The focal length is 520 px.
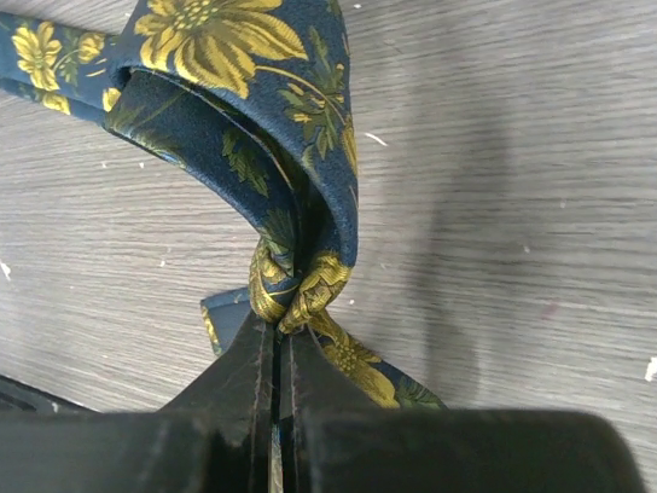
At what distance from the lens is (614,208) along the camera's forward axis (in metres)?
0.172

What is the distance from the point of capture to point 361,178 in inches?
8.52

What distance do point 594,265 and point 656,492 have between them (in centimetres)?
8.0

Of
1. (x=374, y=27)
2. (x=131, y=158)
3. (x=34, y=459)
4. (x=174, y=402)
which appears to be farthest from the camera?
(x=131, y=158)

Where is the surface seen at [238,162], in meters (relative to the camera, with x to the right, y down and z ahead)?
(-0.019, -0.018, 0.111)

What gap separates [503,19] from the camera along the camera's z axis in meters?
0.178

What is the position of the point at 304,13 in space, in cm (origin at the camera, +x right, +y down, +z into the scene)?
(-0.5, -5.1, 11.5)

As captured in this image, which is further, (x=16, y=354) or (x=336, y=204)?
(x=16, y=354)

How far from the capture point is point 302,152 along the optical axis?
4.11 inches

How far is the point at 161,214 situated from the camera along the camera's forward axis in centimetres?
28.5

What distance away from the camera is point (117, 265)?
316 millimetres

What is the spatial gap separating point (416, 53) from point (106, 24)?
0.181 metres

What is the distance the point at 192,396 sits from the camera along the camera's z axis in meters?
0.084

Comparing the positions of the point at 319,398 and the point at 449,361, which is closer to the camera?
the point at 319,398

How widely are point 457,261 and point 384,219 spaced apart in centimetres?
3.3

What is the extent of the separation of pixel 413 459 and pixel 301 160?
7.9 cm

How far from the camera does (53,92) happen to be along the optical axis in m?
0.296

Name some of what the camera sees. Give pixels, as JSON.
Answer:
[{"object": "navy floral tie", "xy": [230, 39]}]
